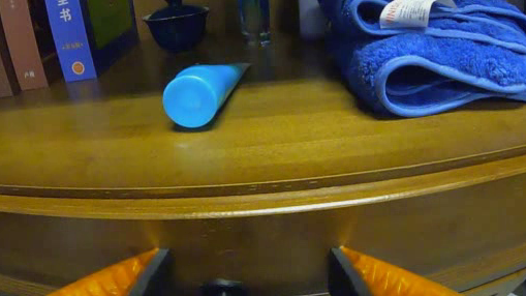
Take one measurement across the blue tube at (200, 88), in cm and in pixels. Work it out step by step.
Real span ~ 3.1 cm
Edges: (177, 73), (224, 104)
Apparent span = sqrt((224 - 177)**2 + (104 - 73)**2) = 56 px
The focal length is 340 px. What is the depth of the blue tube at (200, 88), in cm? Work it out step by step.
Depth = focal length * real span / apparent span = 340 * 3.1 / 56 = 18.8 cm
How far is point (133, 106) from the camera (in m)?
0.223
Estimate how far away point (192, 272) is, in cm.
13.3
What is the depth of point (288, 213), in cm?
12.1
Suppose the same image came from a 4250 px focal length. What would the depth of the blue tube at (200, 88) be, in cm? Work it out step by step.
Depth = focal length * real span / apparent span = 4250 * 3.1 / 56 = 235.3 cm
